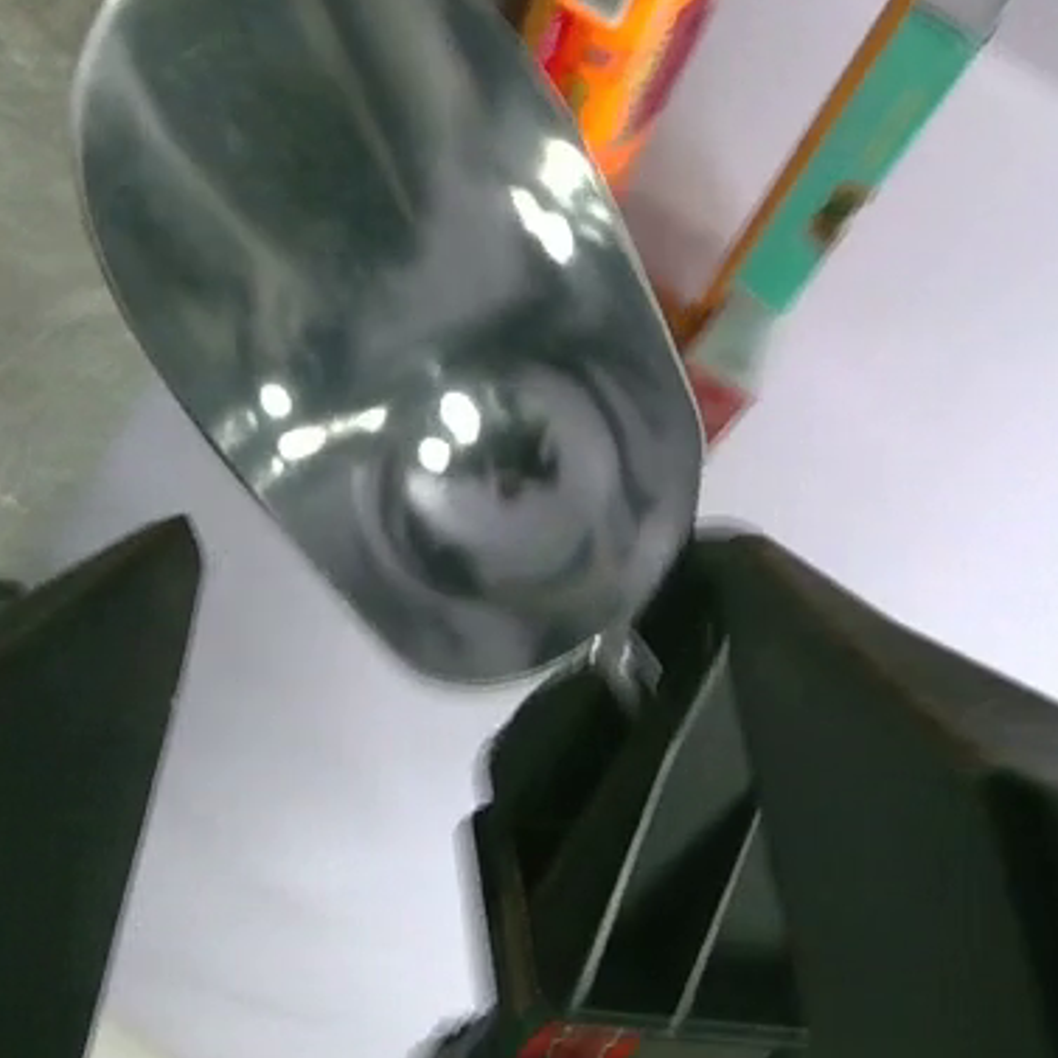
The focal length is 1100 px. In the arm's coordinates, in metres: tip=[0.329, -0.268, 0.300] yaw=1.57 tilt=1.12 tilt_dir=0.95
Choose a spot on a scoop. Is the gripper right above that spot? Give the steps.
Scoop: at (380, 383)
Spot straight below the gripper: (279, 435)
Offset right in the picture ≈ 0.013 m
Offset up in the picture ≈ -0.005 m, ignoring height (the point only appears above the landing spot because of the viewpoint)
Picture right, in the arm's axes = (cos(yaw), sin(yaw)) = (cos(1.57), sin(1.57)) = (0.001, 1.000)
Picture up, in the arm's axes = (-sin(yaw), cos(yaw)) = (-1.000, 0.001)
Move = offset right × picture right + offset up × picture up = 0.013 × (0.001, 1.000) + (-0.005) × (-1.000, 0.001) = (0.005, 0.013) m
Target = tip + move = (0.329, -0.268) + (0.005, 0.013) = (0.334, -0.255) m
Length of the move = √(0.005² + 0.013²) = 0.014 m
Lined up (within 0.02 m)? 0.014 < 0.02, so yes
